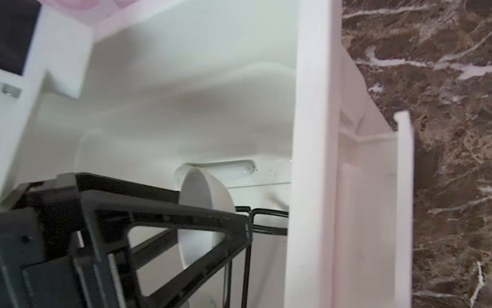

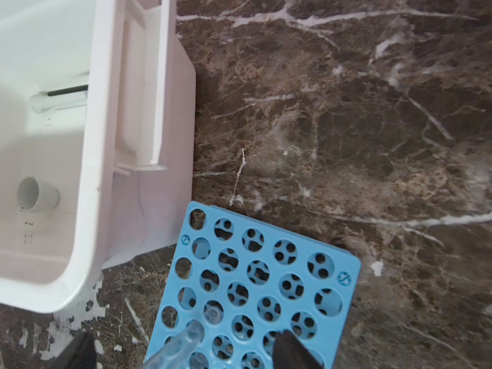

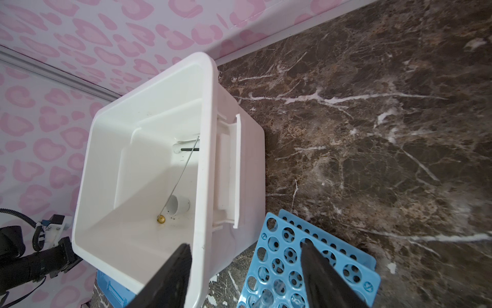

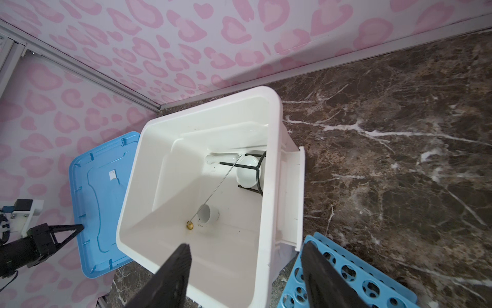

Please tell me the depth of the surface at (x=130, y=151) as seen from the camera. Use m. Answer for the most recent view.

Approximately 0.532 metres.

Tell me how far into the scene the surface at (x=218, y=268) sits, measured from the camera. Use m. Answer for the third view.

Depth: 0.172 metres.

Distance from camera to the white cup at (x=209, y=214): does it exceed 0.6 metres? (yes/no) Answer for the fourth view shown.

No.

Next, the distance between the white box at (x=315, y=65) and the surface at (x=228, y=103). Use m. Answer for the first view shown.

I'd say 0.164 metres.

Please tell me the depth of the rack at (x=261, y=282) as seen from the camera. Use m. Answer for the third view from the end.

Close to 0.217 metres.

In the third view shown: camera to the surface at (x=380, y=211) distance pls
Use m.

Close to 0.214 metres.

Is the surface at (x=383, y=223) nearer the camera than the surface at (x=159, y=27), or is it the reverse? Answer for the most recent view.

The surface at (x=383, y=223), I think.

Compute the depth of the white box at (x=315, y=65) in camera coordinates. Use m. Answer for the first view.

I'd say 0.124 metres.

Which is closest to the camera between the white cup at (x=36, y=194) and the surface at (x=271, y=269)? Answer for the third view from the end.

The surface at (x=271, y=269) is closer.

